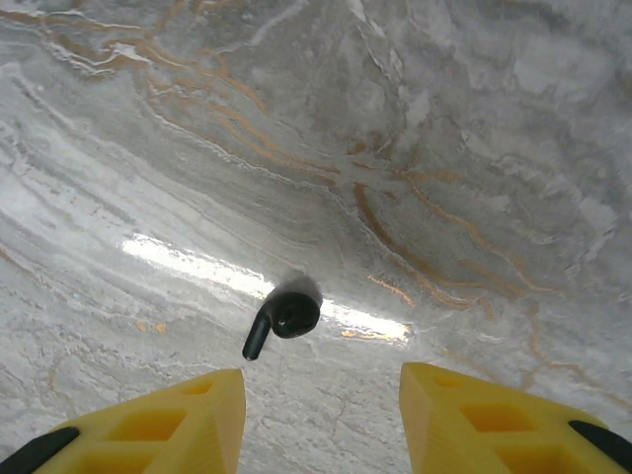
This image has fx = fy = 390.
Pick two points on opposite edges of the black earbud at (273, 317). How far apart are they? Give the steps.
True size ≈ 1.4 cm
Opposite edges: (266, 302), (284, 338)
Size in the image = √((284 - 266)² + (338 - 302)²) = 40 px
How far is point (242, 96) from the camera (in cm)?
11.2
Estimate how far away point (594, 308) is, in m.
0.118
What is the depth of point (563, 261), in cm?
11.5
